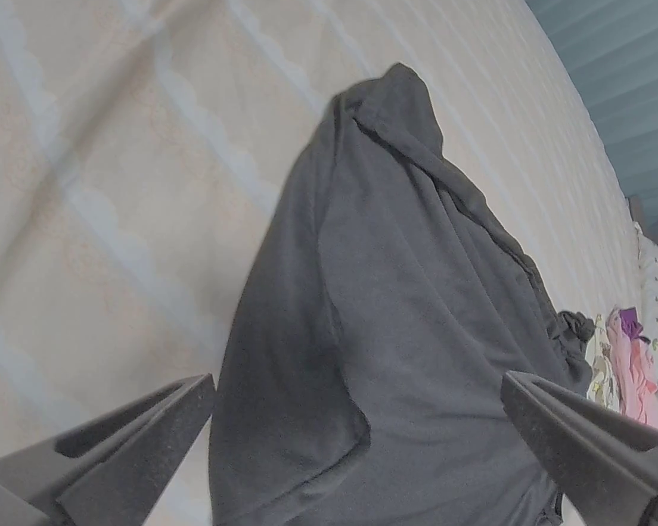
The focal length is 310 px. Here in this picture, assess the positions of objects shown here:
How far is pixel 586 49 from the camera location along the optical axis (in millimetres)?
845

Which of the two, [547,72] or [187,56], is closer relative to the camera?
[187,56]

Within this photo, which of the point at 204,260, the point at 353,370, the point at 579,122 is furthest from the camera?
the point at 579,122

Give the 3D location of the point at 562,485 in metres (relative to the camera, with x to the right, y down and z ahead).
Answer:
(0.054, 0.056, 0.053)

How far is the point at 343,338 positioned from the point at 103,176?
0.155 m

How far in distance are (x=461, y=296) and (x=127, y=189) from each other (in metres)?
0.243

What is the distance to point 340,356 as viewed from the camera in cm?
17.8

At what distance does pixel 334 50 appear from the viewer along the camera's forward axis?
8.39 inches

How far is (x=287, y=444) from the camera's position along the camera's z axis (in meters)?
0.153

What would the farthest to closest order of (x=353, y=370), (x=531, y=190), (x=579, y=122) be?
(x=579, y=122)
(x=531, y=190)
(x=353, y=370)

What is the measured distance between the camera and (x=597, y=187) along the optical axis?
2.092 feet

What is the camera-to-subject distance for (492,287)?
0.271m

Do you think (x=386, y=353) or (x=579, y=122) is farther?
(x=579, y=122)

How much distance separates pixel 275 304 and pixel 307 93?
0.471 feet

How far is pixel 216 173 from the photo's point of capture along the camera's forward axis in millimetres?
160

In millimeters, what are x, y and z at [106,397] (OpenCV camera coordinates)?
(-102, 63, 120)

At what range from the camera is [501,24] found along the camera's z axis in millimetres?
462

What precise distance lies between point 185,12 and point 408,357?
0.902ft

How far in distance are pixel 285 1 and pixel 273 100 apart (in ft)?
0.332

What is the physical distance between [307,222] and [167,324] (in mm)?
93

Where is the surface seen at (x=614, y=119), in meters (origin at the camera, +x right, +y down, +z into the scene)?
(1.293, -0.626, 0.961)

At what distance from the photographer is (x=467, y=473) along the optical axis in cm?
22.8
